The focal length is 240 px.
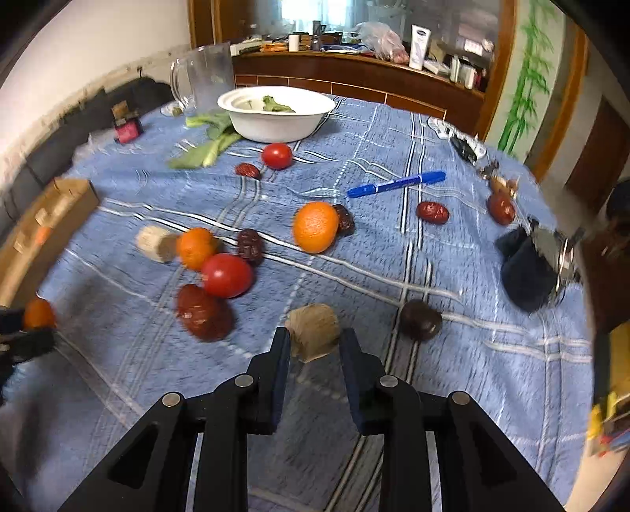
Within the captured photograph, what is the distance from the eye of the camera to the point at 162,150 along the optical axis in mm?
286

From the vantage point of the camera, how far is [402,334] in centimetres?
14.1

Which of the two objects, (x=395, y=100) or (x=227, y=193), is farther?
(x=395, y=100)

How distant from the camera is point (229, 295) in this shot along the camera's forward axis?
14.3 cm

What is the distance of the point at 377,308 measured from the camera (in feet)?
0.499

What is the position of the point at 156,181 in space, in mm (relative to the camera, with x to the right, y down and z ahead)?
(-185, -107, 232)

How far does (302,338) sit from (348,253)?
8.4cm

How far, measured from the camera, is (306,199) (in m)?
0.205

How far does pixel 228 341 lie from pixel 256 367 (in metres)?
0.059

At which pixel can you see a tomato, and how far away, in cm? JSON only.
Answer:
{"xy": [226, 275], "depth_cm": 13.9}

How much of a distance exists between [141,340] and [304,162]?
0.761ft

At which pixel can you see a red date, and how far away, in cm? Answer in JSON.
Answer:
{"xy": [203, 313], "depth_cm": 12.5}

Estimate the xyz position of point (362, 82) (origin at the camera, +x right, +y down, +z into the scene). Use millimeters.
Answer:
(169, -629, 612)

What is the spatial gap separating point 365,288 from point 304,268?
4.4 centimetres

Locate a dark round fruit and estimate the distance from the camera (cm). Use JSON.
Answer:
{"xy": [420, 318], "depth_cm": 13.0}

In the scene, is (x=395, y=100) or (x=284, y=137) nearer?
(x=284, y=137)

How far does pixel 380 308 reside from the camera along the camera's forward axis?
0.153 m

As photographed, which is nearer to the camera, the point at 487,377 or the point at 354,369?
the point at 354,369

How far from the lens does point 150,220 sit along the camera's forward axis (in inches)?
7.70

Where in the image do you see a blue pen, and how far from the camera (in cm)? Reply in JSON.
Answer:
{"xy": [396, 183], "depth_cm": 22.5}

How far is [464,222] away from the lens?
0.656 feet
